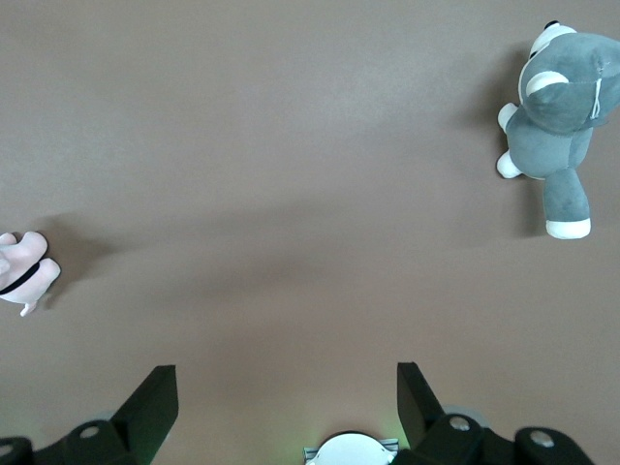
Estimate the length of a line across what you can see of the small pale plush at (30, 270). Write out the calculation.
Actual span ≈ 14.3 cm
Endpoints: (30, 232), (30, 312)
Span in the image = 312 - 232 = 80 px
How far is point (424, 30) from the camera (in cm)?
54.6
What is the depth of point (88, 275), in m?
0.660
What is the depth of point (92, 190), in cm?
62.4
